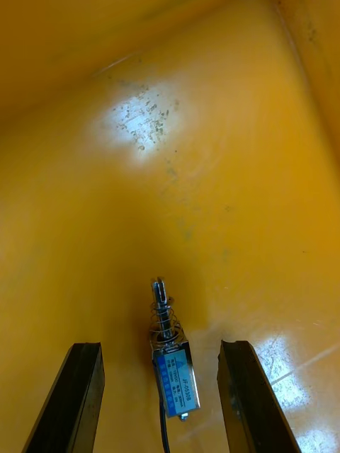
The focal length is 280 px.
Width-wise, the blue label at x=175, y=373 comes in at eleven millimetres.
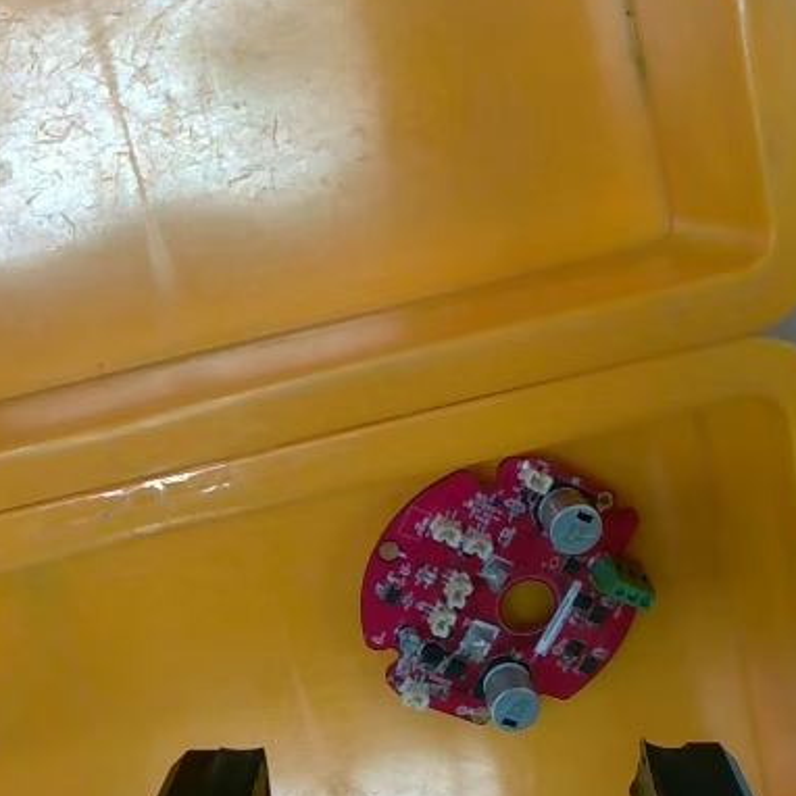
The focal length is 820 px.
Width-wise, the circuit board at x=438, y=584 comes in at eighty-five millimetres.
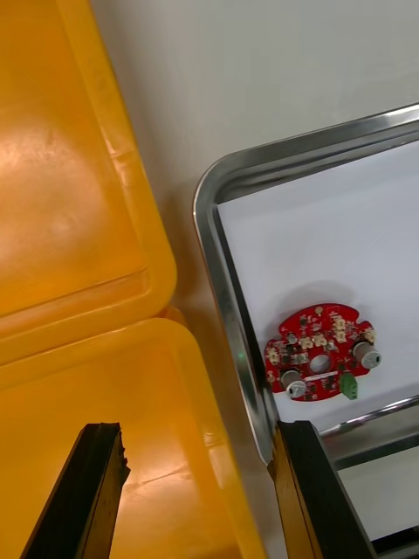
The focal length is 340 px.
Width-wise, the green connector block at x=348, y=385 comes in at fourteen millimetres.
